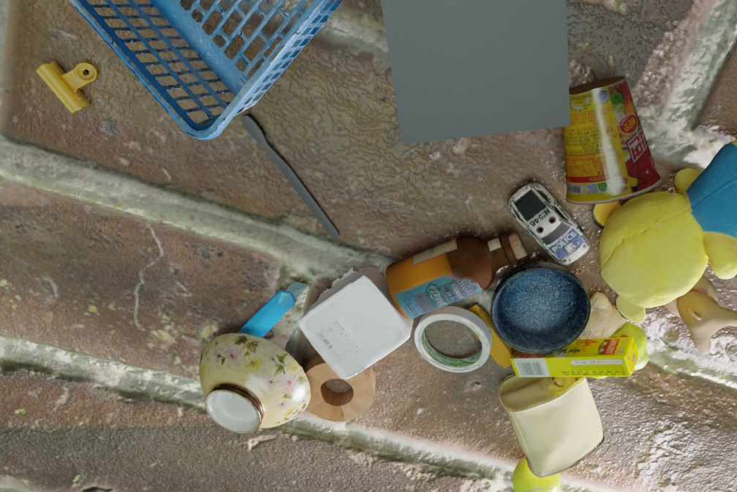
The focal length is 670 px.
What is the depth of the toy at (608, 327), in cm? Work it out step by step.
Edge pixels: (586, 324), (648, 359)
Actual size parallel to the image plane ≈ 8.7 cm
Apparent size = √((648 - 586)² + (359 - 324)²) = 71 px
Depth = focal length × actual size / apparent size = 670 × 8.7 / 71 = 82.1 cm
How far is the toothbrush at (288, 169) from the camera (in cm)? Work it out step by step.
Edge pixels: (243, 115), (338, 236)
Actual size parallel to the image plane ≈ 16.9 cm
Apparent size = √((338 - 243)² + (236 - 115)²) = 154 px
Depth = focal length × actual size / apparent size = 670 × 16.9 / 154 = 73.5 cm
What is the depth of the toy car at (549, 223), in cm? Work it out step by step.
Edge pixels: (516, 190), (581, 257)
Actual size parallel to the image plane ≈ 10.5 cm
Apparent size = √((581 - 516)² + (257 - 190)²) = 93 px
Depth = focal length × actual size / apparent size = 670 × 10.5 / 93 = 75.6 cm
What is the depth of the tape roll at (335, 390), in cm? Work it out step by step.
Edge pixels: (307, 378), (375, 378)
Actual size parallel to the image plane ≈ 8.7 cm
Apparent size = 375 - 307 = 68 px
Depth = focal length × actual size / apparent size = 670 × 8.7 / 68 = 85.7 cm
